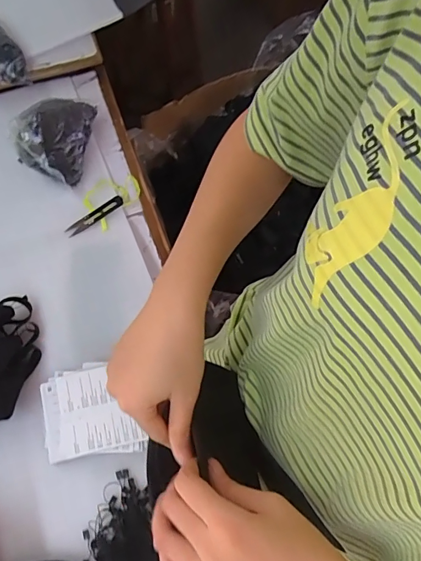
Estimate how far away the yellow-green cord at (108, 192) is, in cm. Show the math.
Endpoints: (88, 211), (129, 173)
Actual size ≈ 9.0 cm
Size in the image = sqrt((129 - 88)^2 + (211 - 173)^2) = 56 px
Focal length ≈ 420 px
Distance = focal length * actual size / size in the image = 420 * 9.0 / 56 = 67.5 cm
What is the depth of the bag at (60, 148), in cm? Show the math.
Endpoints: (73, 99), (54, 180)
Actual size ≈ 13.6 cm
Size in the image = sqrt((73 - 54)^2 + (180 - 99)^2) = 83 px
Distance = focal length * actual size / size in the image = 420 * 13.6 / 83 = 68.8 cm
